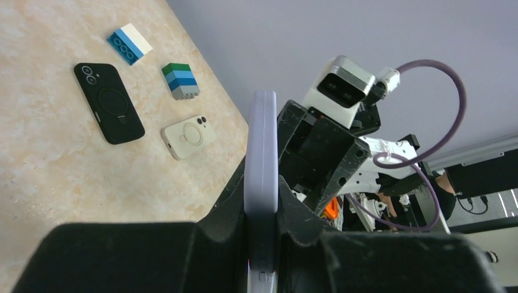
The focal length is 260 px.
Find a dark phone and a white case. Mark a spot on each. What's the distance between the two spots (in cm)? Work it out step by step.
Dark phone: pixel (98, 76), depth ~ 46.5 cm
White case: pixel (189, 134), depth ~ 60.6 cm
Offset across the image ~ 15.8 cm
Depth offset = 60.6 - 46.5 = 14.1 cm
Total distance = sqrt(offset across the image**2 + depth offset**2) = sqrt(15.8**2 + 14.1**2) = 21.2 cm
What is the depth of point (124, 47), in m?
0.53
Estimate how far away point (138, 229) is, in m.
0.03
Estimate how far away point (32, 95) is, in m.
0.38
